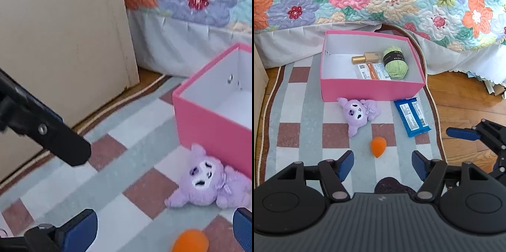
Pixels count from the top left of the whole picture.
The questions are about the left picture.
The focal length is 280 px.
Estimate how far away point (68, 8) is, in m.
0.424
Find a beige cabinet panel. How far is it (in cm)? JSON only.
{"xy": [36, 21], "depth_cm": 39.3}
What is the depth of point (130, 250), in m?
0.367
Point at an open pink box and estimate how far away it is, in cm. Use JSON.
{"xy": [242, 148], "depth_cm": 38.0}
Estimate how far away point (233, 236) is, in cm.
36.3
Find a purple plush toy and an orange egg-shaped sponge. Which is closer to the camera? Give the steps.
Purple plush toy: pixel (211, 181), depth ≈ 38.8 cm
Orange egg-shaped sponge: pixel (189, 246), depth ≈ 33.0 cm
Compare the depths: 33.0 < 38.8
Closer: orange egg-shaped sponge
